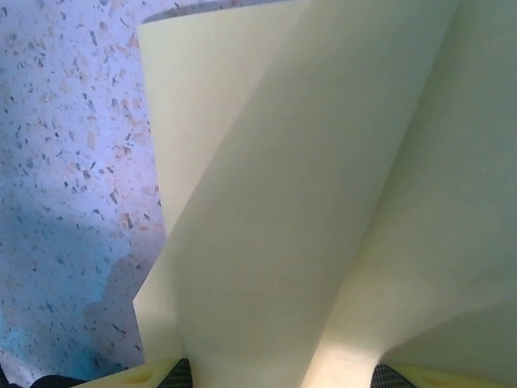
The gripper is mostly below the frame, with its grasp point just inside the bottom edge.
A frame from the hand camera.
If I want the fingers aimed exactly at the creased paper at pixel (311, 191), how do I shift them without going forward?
right 4 millimetres / up 46 millimetres
